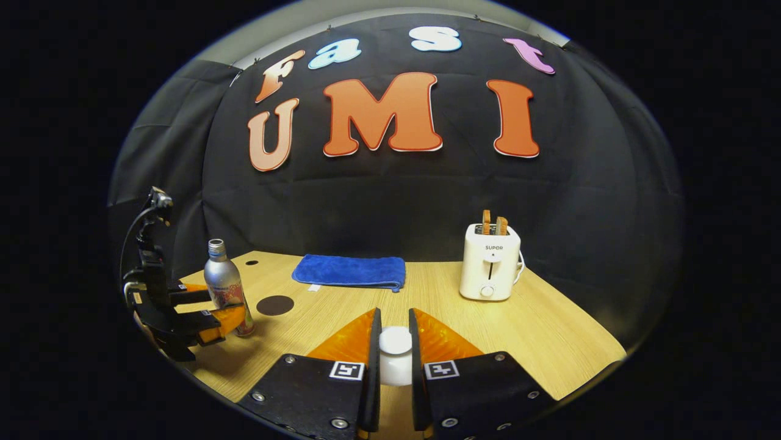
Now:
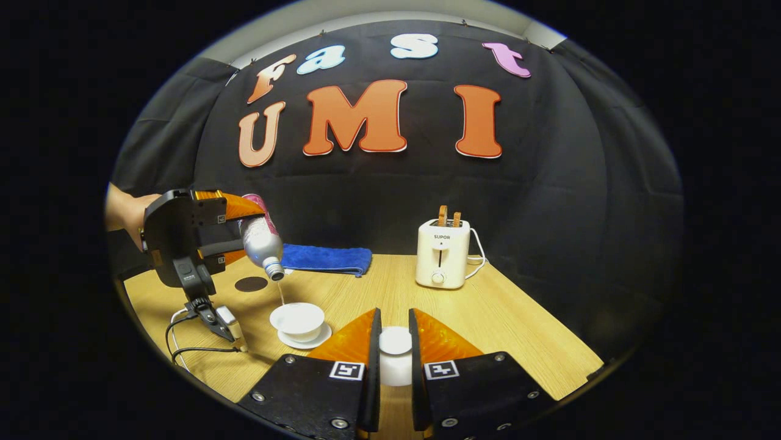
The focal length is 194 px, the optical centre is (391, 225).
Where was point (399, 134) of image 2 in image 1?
[433, 131]
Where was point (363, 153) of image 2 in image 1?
[393, 153]
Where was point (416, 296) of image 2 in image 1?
[462, 310]
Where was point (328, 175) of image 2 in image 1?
[354, 177]
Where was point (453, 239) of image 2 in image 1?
[505, 250]
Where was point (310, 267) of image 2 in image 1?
[340, 283]
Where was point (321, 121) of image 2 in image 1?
[342, 118]
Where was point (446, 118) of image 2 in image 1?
[481, 115]
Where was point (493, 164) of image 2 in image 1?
[531, 163]
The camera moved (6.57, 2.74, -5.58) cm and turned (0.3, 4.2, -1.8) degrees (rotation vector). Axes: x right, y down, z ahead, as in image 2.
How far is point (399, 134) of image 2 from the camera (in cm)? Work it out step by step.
Same point in image 1: (433, 131)
Lens distortion: too large to triangulate
Depth ~ 54.6 cm
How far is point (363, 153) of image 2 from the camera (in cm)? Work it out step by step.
Same point in image 1: (393, 153)
Lens distortion: too large to triangulate
Depth ~ 58.5 cm
